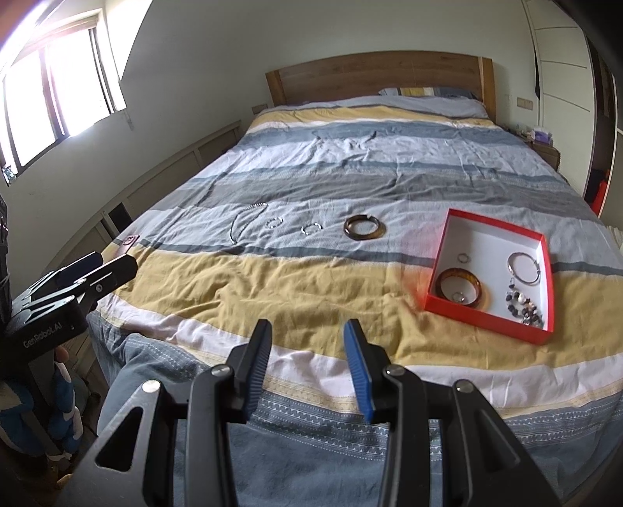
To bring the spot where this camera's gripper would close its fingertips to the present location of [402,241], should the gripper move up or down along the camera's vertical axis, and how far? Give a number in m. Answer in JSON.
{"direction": "up", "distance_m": 0.074}

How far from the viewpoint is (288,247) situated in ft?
1.489

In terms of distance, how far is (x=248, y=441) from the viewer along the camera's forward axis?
0.203m

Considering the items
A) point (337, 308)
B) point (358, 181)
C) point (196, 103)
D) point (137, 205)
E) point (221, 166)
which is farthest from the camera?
point (196, 103)

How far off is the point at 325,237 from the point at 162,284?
1.228ft

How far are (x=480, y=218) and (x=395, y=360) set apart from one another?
0.300m

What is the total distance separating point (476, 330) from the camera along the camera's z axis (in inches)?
9.95

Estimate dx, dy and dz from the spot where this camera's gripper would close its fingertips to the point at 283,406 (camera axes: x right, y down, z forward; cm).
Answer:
(-2.9, 12.6, 10.5)

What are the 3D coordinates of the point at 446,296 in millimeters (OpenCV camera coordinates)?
(196, 49, 298)

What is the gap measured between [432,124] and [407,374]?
4.414 ft

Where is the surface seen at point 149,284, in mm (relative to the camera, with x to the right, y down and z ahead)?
(-379, 53, 480)

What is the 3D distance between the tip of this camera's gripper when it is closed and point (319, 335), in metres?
0.183

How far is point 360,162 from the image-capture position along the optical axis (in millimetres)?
707

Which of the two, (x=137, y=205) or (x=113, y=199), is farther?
(x=137, y=205)

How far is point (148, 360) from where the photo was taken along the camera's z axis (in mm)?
284

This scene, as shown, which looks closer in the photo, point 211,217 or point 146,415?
point 146,415

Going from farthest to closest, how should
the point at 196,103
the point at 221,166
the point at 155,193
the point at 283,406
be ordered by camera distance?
the point at 196,103, the point at 155,193, the point at 221,166, the point at 283,406

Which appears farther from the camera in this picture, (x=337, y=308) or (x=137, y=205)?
(x=137, y=205)

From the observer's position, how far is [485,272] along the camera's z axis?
1.012ft

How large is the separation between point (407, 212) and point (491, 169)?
0.423m

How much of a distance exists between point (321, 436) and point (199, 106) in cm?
219.3

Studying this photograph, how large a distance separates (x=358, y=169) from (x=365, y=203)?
0.217m

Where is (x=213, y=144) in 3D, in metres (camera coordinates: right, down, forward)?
(-0.834, -1.035, 1.796)

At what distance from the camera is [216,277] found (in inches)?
16.78

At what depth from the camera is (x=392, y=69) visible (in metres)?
1.264

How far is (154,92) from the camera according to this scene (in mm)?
1112

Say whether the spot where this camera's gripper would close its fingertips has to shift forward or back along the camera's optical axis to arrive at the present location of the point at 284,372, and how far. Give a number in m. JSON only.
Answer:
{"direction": "forward", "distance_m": 0.136}
